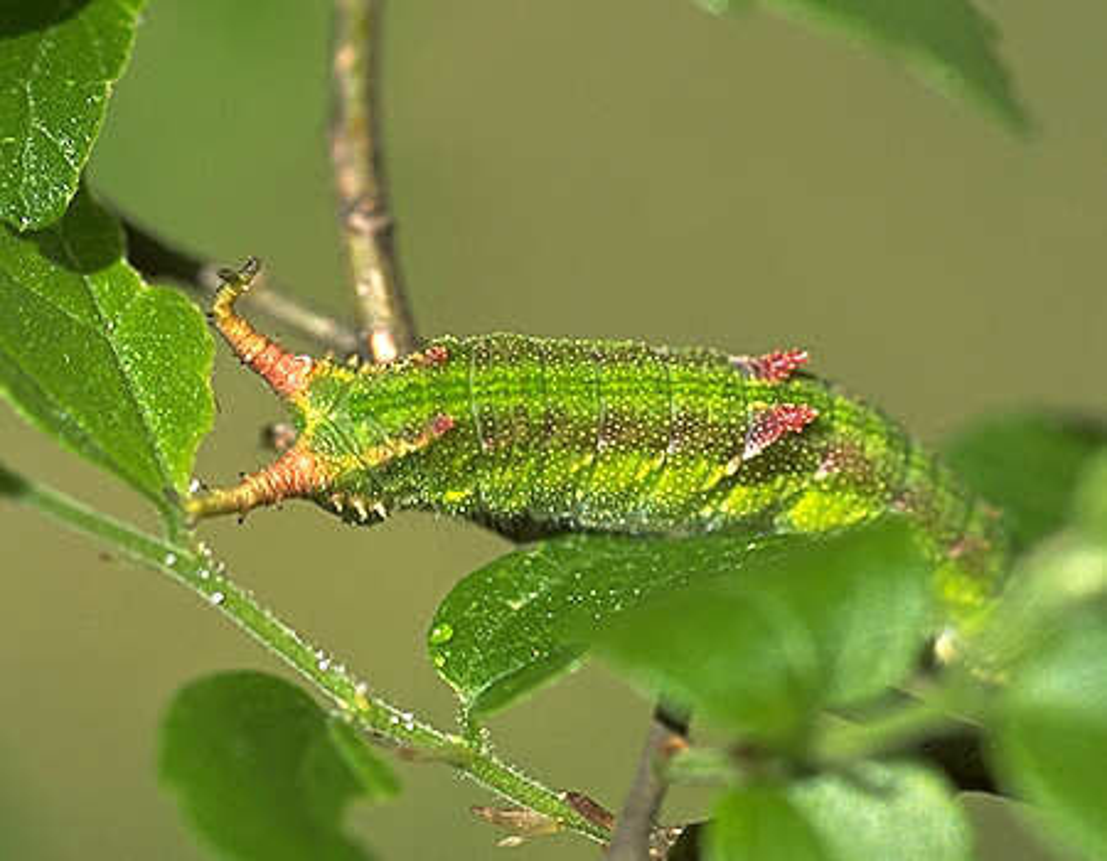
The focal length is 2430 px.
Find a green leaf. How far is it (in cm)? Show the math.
Location: (554, 601)
Opposite edges: (431, 660), (785, 539)
Size in pixels = √((785 - 431)² + (660 - 539)²) = 374 px
True size ≈ 1.5 cm
Depth = focal length · true size / size in pixels = 2430 · 1.5 / 374 = 9.7 cm
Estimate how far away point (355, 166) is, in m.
0.13
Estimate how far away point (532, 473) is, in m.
0.11
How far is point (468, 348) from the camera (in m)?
0.11
